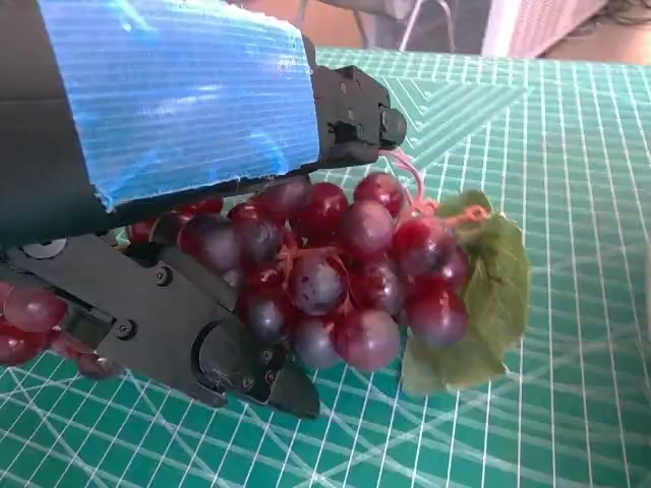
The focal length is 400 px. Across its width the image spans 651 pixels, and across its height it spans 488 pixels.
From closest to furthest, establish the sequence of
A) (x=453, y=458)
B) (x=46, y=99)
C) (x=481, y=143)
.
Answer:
(x=46, y=99) → (x=453, y=458) → (x=481, y=143)

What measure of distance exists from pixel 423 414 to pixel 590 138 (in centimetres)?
18.0

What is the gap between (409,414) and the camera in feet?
0.48

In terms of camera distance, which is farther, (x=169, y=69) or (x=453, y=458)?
(x=453, y=458)

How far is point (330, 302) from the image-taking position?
121mm

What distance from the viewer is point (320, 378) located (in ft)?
0.53

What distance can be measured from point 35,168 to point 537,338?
0.17 m

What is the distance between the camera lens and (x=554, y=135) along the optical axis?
0.22m

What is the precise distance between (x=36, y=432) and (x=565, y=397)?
0.21 meters

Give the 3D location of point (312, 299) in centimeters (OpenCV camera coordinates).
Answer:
(-0.3, 1.6, 12.0)

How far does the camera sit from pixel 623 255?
16.8 centimetres

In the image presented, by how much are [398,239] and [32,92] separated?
0.10 meters

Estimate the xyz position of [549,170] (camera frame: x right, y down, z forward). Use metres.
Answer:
(0.117, -0.039, 0.205)

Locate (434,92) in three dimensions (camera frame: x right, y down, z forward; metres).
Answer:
(0.074, -0.103, 0.264)

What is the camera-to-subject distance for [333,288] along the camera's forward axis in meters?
0.12

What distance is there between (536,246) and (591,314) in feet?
0.11

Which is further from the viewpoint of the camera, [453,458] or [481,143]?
[481,143]

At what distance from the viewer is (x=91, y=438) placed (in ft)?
0.51

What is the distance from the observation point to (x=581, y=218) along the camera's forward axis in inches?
7.20

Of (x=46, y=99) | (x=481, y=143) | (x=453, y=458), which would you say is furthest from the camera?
(x=481, y=143)

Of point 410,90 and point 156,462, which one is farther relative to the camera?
point 410,90

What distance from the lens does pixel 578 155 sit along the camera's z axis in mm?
211

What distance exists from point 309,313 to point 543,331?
97 mm
